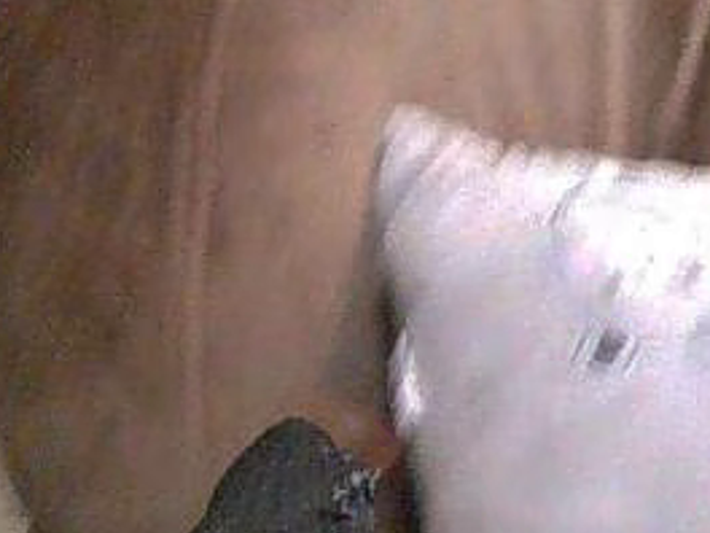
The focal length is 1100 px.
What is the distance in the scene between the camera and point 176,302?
0.379 metres

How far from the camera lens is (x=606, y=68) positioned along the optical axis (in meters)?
0.522

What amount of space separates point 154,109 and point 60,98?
0.028 m

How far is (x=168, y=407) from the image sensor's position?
1.287 ft

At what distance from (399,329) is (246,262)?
67 mm

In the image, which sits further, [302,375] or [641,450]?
[302,375]

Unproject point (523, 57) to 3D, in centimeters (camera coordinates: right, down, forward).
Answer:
(7.4, -8.9, 48.7)

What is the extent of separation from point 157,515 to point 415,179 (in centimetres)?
16.2

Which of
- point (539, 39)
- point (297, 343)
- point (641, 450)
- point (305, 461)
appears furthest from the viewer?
point (539, 39)

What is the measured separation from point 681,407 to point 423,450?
0.090 m

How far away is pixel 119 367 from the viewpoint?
0.383 meters

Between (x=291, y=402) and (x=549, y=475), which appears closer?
(x=549, y=475)

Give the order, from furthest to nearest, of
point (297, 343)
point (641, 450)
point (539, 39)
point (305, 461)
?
point (539, 39) → point (297, 343) → point (641, 450) → point (305, 461)

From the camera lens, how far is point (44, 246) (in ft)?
1.218

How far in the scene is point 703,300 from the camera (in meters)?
0.374

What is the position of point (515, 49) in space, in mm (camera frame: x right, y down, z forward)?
(69, -92, 482)

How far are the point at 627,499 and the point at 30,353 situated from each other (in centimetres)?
20.4

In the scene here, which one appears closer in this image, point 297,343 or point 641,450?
point 641,450

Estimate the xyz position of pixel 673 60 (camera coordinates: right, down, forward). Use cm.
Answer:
(15.5, -9.9, 53.5)

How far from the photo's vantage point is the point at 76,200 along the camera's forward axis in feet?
1.206

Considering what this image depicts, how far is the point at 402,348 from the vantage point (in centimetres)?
40.3

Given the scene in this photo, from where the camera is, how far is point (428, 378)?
1.260ft

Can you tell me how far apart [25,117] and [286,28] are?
0.293ft
